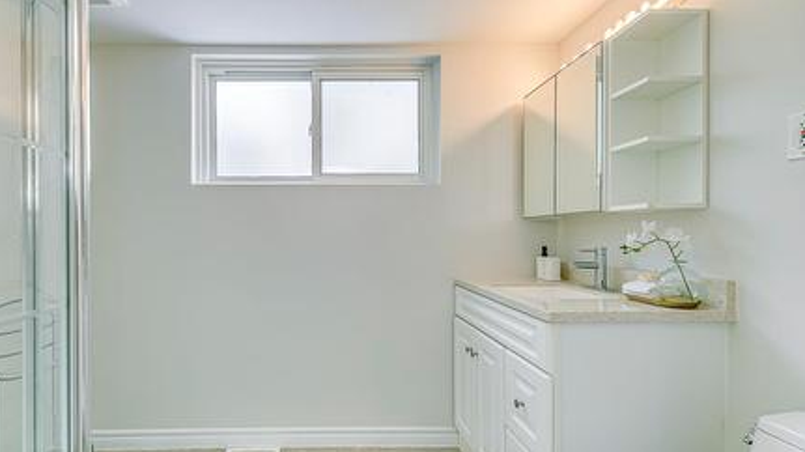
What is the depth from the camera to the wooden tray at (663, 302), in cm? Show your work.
Edges: (628, 299), (702, 302)
Physical span parallel to the image plane ≈ 24.3 cm
Span in the image = sqrt((702 - 628)^2 + (302 - 299)^2) = 74 px
Focal length ≈ 480 px
Depth = focal length * physical span / span in the image = 480 * 24.3 / 74 = 157.6 cm
